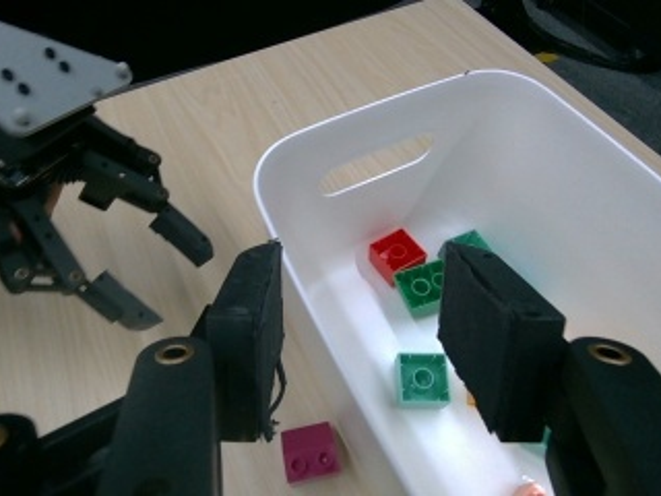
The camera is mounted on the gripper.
(1) distance the surface at (573,364) and the red brick at (395,251)
Roughly is fine. Reply in plain English.
Solution: ~275 mm
(2) Order the surface at (89,120) and the surface at (474,174) by distance to the camera: which is closest? Reply in plain English.
Solution: It's the surface at (89,120).
(3) Can you tell how far the red brick at (395,251) is from the camera? Roughly is fine. Reply in plain English.
Solution: I'd say 341 mm.
(4) Quick one: the surface at (197,232) or the surface at (414,315), which is farther out from the camera? Reply in plain English.
Solution: The surface at (414,315) is farther.
(5) depth check: the surface at (337,236) vs the surface at (573,364), which is farther
Reply in plain English.
Solution: The surface at (337,236) is the more distant one.
(6) Distance of the surface at (89,120) relative to the surface at (474,174)? Roughly is fine. Reply in plain English.
Solution: ~247 mm
(7) Estimate the camera's range to the surface at (352,356). Roughly is fine. Reply in plain English.
Solution: Roughly 318 mm from the viewpoint.
